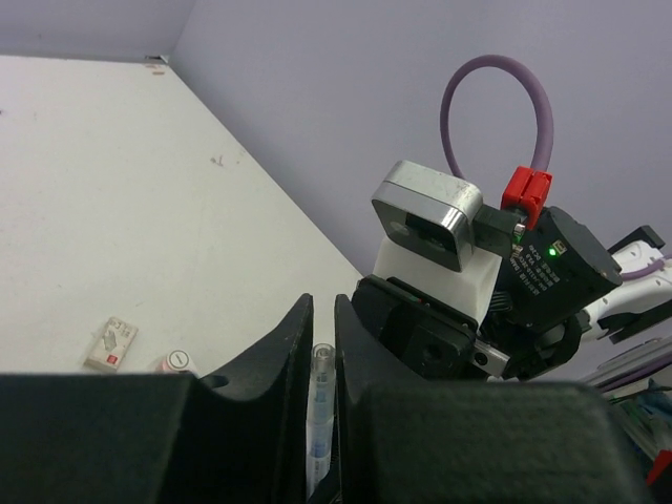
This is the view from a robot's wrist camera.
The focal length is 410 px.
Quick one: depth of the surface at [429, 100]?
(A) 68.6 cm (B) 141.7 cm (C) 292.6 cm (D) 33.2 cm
(A)
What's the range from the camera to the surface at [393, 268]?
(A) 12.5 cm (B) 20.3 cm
(B)
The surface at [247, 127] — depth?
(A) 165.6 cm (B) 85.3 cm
(B)
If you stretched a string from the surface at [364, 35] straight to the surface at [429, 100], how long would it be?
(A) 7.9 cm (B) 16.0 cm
(B)
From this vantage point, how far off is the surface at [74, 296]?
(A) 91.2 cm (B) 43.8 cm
(B)
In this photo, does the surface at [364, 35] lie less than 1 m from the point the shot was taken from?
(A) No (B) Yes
(B)
